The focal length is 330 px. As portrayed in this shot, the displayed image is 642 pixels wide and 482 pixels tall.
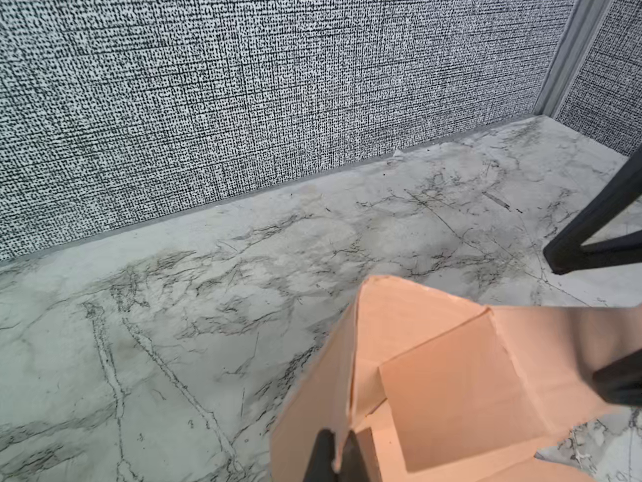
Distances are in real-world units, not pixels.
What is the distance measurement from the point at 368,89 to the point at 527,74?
35.4cm

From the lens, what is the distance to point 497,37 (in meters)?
0.541

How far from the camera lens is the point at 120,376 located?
262 millimetres

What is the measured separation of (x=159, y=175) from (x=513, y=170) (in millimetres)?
485

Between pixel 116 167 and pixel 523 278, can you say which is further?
pixel 116 167

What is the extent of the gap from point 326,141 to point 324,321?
11.03 inches

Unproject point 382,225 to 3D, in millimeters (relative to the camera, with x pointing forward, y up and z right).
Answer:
(393, 16, 74)

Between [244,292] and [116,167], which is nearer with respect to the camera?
[244,292]

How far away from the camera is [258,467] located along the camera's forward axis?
22.0cm

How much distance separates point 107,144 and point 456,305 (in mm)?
402

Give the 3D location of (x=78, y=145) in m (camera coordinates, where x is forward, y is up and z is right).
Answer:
(0.362, 0.093, -0.255)

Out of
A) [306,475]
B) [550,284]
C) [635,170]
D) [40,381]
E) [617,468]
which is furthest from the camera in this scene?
[550,284]

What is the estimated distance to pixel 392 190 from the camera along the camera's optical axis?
17.29 inches

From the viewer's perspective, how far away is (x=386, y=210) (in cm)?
41.1

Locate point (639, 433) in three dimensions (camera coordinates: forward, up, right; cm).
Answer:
(23.9, -13.7, 24.2)

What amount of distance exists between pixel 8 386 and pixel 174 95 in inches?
11.53

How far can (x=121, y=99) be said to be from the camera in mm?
359

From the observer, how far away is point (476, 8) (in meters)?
0.493

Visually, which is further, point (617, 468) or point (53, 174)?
point (53, 174)

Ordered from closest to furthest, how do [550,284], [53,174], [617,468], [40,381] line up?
1. [617,468]
2. [40,381]
3. [550,284]
4. [53,174]

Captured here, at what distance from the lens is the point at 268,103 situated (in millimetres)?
430

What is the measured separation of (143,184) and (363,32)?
328 millimetres

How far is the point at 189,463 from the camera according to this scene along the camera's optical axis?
0.221 metres
